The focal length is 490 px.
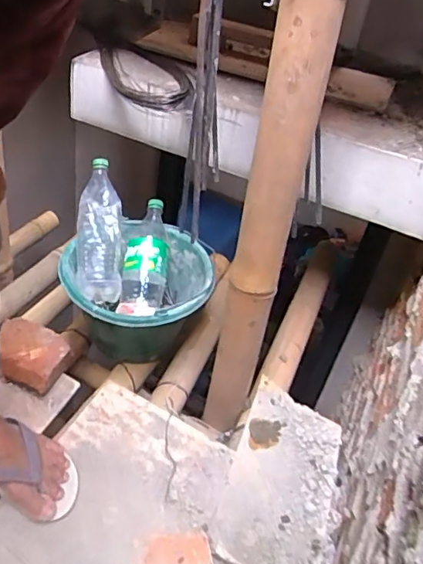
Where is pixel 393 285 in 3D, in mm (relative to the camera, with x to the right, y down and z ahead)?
(404, -1, 1186)

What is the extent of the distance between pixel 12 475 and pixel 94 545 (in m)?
0.145

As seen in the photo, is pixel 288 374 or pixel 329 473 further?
pixel 288 374

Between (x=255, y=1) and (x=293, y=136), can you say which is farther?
(x=255, y=1)

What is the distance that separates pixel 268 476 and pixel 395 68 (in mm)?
760

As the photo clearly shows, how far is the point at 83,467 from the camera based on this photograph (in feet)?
2.559

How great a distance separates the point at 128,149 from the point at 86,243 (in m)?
0.610

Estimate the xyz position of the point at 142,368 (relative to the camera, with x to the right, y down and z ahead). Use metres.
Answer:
(-0.133, 0.156, 0.948)

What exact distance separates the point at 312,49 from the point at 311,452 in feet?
2.040

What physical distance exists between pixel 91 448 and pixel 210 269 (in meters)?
0.354

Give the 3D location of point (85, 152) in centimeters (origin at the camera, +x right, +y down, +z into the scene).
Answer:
(-38.4, -39.3, 142.6)

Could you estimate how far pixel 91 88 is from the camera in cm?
94.7

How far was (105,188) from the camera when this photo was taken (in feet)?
2.933

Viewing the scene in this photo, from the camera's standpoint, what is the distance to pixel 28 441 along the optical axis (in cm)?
75.4

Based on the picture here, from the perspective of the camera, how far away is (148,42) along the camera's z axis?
37.79 inches

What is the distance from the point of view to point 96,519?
0.730m

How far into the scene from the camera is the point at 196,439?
849 mm

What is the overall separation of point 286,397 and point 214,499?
0.762 feet

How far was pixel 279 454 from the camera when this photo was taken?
33.37 inches

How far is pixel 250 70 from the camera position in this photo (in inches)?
35.76

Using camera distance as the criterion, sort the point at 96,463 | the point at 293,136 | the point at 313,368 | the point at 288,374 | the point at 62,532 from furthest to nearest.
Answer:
the point at 313,368 > the point at 288,374 > the point at 96,463 > the point at 62,532 > the point at 293,136

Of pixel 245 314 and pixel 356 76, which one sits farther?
pixel 356 76

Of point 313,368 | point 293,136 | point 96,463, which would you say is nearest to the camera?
point 293,136
